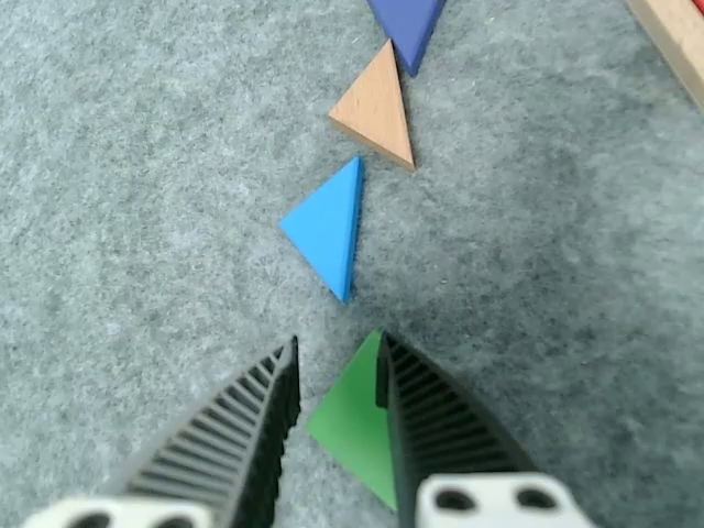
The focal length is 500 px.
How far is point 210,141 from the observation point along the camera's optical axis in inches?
7.57

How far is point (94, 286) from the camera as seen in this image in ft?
0.636

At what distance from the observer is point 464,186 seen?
15.6cm

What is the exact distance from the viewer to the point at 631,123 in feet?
0.473

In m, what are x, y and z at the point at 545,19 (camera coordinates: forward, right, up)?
(0.160, 0.062, 0.078)

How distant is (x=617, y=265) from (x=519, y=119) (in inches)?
2.09

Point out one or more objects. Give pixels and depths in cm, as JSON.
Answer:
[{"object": "tray", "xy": [673, 34], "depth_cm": 13.8}, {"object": "light blue triangle", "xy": [329, 228], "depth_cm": 16.1}, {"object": "tan triangle", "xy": [375, 105], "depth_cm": 16.3}, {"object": "green triangle", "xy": [353, 422], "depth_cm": 13.9}, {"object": "dark blue triangle", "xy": [406, 25], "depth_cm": 16.9}]

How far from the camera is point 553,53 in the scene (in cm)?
15.6

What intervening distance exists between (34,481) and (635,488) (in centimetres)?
19.7

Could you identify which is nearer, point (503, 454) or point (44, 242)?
point (503, 454)

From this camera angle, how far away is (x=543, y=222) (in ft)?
0.477

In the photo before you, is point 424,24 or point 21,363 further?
point 21,363

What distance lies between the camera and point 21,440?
188 millimetres

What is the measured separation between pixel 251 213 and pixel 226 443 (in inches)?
4.07

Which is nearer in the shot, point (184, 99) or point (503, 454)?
point (503, 454)

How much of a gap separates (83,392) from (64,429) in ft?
0.049

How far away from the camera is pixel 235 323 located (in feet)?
0.560

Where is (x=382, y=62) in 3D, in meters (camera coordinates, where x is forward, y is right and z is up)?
(0.165, 0.010, 0.067)
